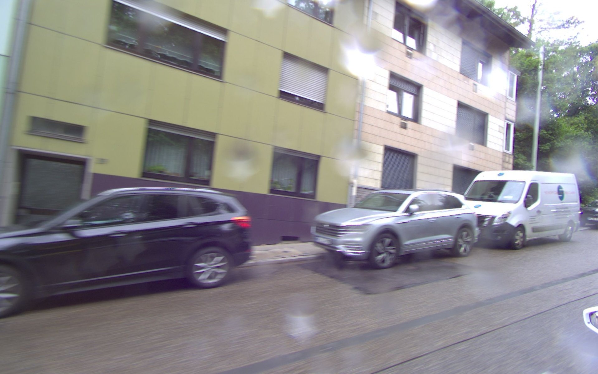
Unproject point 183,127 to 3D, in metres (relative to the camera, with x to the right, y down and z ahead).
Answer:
(-3.02, -1.53, 7.88)

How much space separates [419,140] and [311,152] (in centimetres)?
504

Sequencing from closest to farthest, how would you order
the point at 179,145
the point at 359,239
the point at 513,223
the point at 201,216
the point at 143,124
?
1. the point at 201,216
2. the point at 359,239
3. the point at 143,124
4. the point at 179,145
5. the point at 513,223

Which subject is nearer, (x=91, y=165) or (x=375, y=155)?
(x=91, y=165)

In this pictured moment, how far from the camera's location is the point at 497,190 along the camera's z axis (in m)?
11.1

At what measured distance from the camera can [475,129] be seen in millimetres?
14275

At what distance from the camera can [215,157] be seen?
26.8 ft

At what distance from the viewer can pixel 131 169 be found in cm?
721

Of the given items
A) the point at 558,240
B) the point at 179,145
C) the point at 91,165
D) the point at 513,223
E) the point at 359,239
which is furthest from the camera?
the point at 558,240

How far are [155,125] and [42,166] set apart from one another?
8.05ft

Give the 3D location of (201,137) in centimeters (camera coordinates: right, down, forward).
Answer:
(-265, -132, 814)

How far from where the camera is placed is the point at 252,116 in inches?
342

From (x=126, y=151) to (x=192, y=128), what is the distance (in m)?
1.62

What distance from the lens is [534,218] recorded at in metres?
9.82

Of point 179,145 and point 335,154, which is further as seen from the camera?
point 335,154

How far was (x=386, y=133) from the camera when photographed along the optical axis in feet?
37.1

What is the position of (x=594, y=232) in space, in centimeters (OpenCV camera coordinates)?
(1285, 181, 1343)

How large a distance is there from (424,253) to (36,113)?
9.52 meters

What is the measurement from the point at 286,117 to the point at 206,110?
2366 millimetres

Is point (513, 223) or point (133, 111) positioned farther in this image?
point (513, 223)

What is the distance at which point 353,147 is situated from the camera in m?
10.5

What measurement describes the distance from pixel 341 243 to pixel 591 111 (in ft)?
169

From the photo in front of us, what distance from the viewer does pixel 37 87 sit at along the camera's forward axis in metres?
6.34
